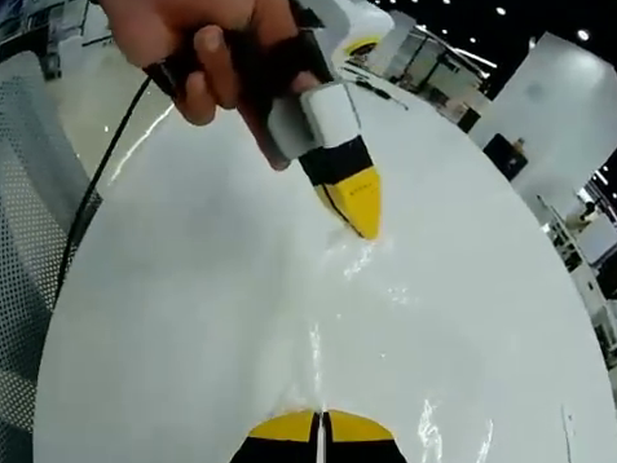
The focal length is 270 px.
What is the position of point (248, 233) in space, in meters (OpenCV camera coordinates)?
(-0.049, 0.001, 0.222)

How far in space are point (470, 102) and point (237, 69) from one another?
5.77 meters

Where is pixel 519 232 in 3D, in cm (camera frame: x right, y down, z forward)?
(54.4, -2.3, 55.9)

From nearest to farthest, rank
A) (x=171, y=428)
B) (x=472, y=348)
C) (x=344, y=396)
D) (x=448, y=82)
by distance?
(x=171, y=428) < (x=344, y=396) < (x=472, y=348) < (x=448, y=82)

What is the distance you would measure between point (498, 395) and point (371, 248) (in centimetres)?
21.0

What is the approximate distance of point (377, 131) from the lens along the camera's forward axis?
53.4 cm

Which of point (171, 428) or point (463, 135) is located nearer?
point (171, 428)

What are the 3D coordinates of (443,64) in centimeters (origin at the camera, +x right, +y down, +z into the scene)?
(268.7, -365.6, 444.3)

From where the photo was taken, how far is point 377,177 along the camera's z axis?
14.5 cm

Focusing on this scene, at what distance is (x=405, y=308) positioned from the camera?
227mm

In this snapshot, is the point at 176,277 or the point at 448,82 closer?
the point at 176,277

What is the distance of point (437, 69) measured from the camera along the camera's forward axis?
4.58m

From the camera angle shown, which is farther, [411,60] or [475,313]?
[411,60]

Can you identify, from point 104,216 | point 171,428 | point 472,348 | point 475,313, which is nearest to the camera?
point 171,428

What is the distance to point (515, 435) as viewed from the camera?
16.2cm

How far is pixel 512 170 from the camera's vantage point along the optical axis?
6.107 ft

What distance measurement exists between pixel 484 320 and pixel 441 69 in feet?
20.08

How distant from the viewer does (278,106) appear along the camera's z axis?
0.13 m

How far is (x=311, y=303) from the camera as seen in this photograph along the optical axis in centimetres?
19.6

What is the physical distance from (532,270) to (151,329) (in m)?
0.66

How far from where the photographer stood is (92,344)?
11.7 cm

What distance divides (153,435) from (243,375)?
0.223 ft
